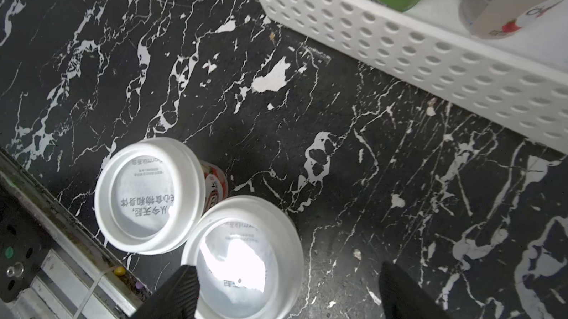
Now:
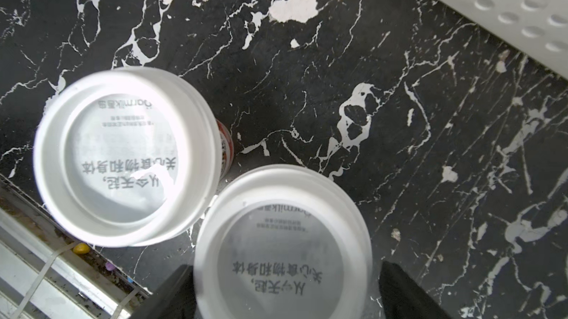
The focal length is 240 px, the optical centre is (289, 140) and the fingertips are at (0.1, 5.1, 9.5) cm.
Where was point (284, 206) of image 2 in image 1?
[242, 224]
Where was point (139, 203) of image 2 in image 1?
[152, 225]
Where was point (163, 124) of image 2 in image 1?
[169, 173]
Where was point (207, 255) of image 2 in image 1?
[189, 256]
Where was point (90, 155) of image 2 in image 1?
[126, 194]
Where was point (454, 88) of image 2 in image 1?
[394, 131]
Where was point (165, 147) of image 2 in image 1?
[170, 188]
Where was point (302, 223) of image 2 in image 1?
[255, 236]
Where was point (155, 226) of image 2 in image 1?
[159, 239]
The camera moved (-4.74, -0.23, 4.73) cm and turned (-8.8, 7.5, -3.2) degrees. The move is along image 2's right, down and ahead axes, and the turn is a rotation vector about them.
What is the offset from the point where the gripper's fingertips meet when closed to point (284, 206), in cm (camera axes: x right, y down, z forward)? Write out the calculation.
Match in image 1: (242, 224)
Lens distortion: small
Corrected for the turn = (242, 224) rotated by (8.8, -7.5, 3.2) degrees = (207, 183)
Parallax in x = 207 − 284 = -77 px
Pixels from centre = 207 − 289 = -82 px
Depth = (focal length × move right − pixels from centre × move ahead) ÷ parallax = (240 × (-4.74) − (-82) × 4.73) ÷ (-77) = (-1137.6 − (-387.86)) ÷ (-77) = -749.74 ÷ (-77) = 9.7 cm
Right of the camera ≈ -0.2 cm
Down from the camera ≈ 2.5 cm
Offset = (right, down, depth) − fingertips = (-0.2, 2.5, 9.7) − (0.1, 5.1, 9.5) = (-0.3, -2.6, 0.2) cm
Between the fingers? no
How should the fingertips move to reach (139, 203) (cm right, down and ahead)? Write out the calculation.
Match in image 1: (152, 225)
Lens distortion: small
Corrected for the turn = (152, 225) rotated by (8.8, -7.5, 3.2) degrees = (110, 182)
Parallax in x = 110 − 139 = -29 px
Pixels from centre = 110 − 289 = -179 px
Depth = (focal length × move right − pixels from centre × move ahead) ÷ parallax = (240 × (-4.74) − (-179) × 4.73) ÷ (-29) = (-1137.6 − (-846.67)) ÷ (-29) = -290.93 ÷ (-29) = 10.0 cm
Right of the camera ≈ -6.2 cm
Down from the camera ≈ 2.5 cm
Offset = (right, down, depth) − fingertips = (-6.2, 2.5, 10.0) − (0.1, 5.1, 9.5) = (-6.3, -2.6, 0.5) cm
Between the fingers? no
